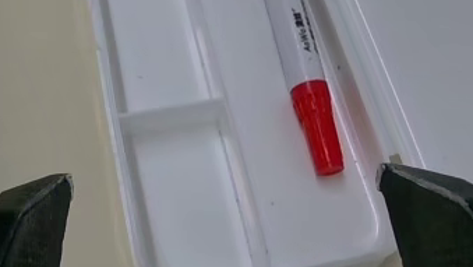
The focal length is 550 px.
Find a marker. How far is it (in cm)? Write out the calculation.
Position in the image: (297, 49)
Edge pixels: (275, 35), (310, 25)
Apparent size = √((310 − 275)² + (35 − 25)²) = 36 px
Physical size ≈ 1.3 cm
Depth = focal length × physical size / apparent size = 550 × 1.3 / 36 = 19.9 cm
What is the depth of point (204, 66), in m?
0.205
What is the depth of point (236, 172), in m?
0.187
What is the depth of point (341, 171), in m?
0.186
